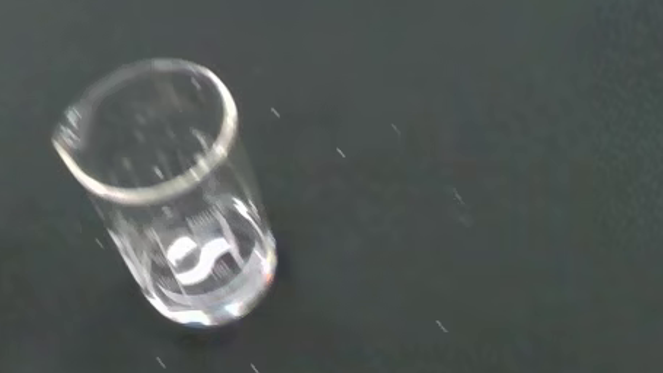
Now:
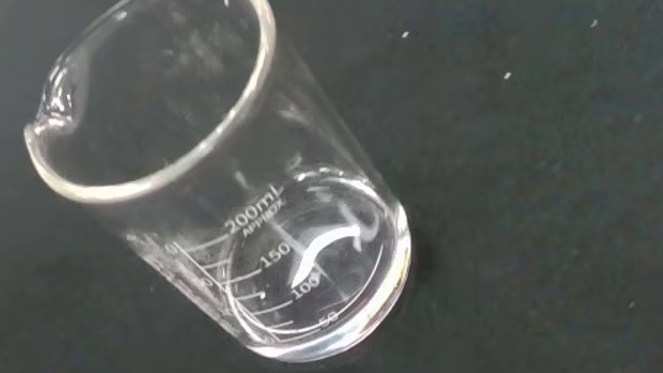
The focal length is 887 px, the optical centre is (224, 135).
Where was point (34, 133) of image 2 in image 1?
[65, 150]
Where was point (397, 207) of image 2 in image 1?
[267, 232]
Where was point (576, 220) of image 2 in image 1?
[373, 252]
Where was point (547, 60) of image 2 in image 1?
[365, 150]
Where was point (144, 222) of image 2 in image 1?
[141, 215]
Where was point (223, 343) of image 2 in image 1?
[139, 306]
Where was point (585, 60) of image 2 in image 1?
[388, 155]
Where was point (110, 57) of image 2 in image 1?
[106, 106]
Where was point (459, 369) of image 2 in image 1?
[295, 334]
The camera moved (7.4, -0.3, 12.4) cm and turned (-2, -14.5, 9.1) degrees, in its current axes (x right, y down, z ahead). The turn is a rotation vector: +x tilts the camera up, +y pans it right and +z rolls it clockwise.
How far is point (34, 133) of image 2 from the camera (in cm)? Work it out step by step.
In image 1: (65, 150)
Lens distortion: small
Without the rotation = (65, 150) rotated by (2, 14.5, -9.1) degrees = (292, 126)
Parallax in x = 292 - 34 = 258 px
Pixels from centre = 292 - 224 = 68 px
Depth = (focal length * move right - pixels from centre * move ahead) / parallax = (887 * 7.4 - 68 * 12.4) / 258 = (6563.8 - 843.2) / 258 = 5720.6 / 258 = 22.2 cm
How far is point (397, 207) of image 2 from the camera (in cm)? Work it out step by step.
In image 1: (267, 232)
Lens distortion: small
Without the rotation = (267, 232) rotated by (2, 14.5, -9.1) degrees = (512, 178)
Parallax in x = 512 - 397 = 115 px
Pixels from centre = 512 - 224 = 288 px
Depth = (focal length * move right - pixels from centre * move ahead) / parallax = (887 * 7.4 - 288 * 12.4) / 115 = (6563.8 - 3571.2) / 115 = 2992.6 / 115 = 26.0 cm
